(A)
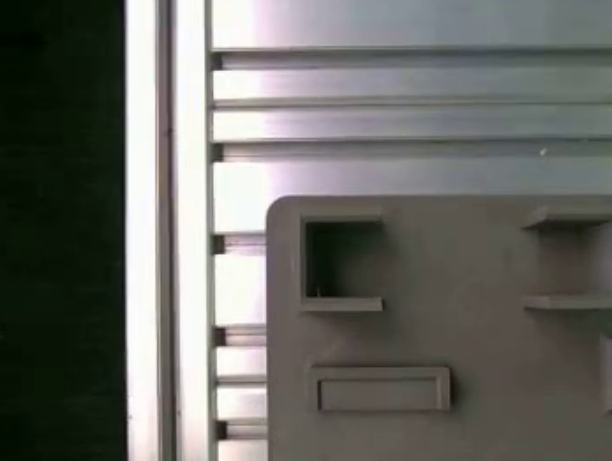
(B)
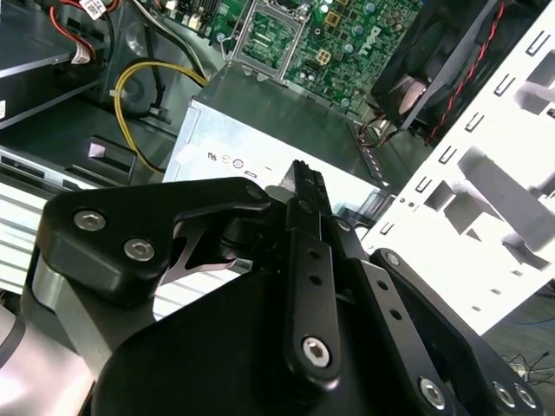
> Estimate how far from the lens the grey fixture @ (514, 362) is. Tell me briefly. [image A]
About 11.3 in.
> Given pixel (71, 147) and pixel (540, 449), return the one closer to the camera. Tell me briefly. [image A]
Looks like pixel (540, 449).
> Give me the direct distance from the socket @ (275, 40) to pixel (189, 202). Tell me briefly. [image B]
About 10.3 in.
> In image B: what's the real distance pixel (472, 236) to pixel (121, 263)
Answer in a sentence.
The distance is about 16.5 in.
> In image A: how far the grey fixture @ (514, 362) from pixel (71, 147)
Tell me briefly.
Somewhere around 41.2 in.
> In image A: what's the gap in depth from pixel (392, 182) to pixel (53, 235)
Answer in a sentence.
Pixel (53, 235) is farther by 34.9 in.
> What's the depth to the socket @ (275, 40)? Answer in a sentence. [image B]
Its depth is about 12.2 in.
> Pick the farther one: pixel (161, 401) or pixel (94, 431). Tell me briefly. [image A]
Probably pixel (94, 431).
